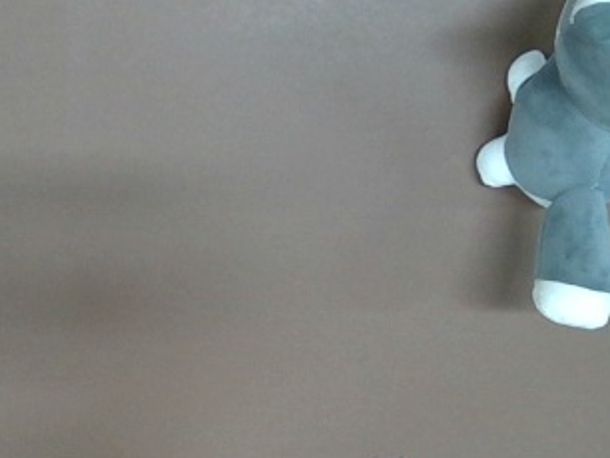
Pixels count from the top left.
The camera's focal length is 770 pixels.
Question: If I'm looking through this camera, how far away is the dog seen at [609, 120]?
a) 55 cm
b) 105 cm
Answer: a

Question: If I'm looking through this camera, how far away is point [92, 190]?
a) 38 cm
b) 63 cm
c) 104 cm
d) 174 cm
Answer: b

Question: If I'm looking through this camera, how far away is point [415, 235]?
a) 35 cm
b) 67 cm
c) 125 cm
d) 19 cm
Answer: b

Question: If I'm looking through this camera, how far away is point [104, 136]?
a) 62 cm
b) 44 cm
Answer: a

Question: If I'm looking through this camera, how far away is point [557, 186]?
a) 28 cm
b) 59 cm
Answer: b

